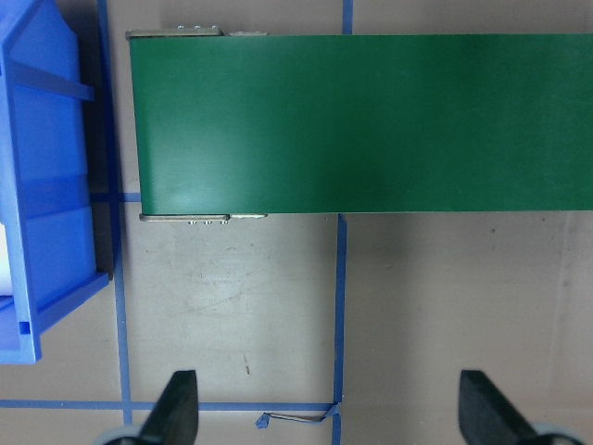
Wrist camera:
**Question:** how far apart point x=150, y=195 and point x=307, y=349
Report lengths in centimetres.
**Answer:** 23.9

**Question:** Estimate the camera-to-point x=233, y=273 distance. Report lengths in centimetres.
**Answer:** 46.4

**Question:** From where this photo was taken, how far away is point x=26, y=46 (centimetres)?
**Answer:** 32.6

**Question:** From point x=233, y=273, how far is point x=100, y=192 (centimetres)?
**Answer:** 16.2

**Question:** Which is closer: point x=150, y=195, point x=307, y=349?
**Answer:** point x=150, y=195

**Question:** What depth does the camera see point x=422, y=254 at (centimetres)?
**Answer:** 46.1

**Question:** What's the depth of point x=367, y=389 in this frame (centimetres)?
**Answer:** 48.7

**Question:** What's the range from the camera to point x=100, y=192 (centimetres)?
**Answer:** 44.9

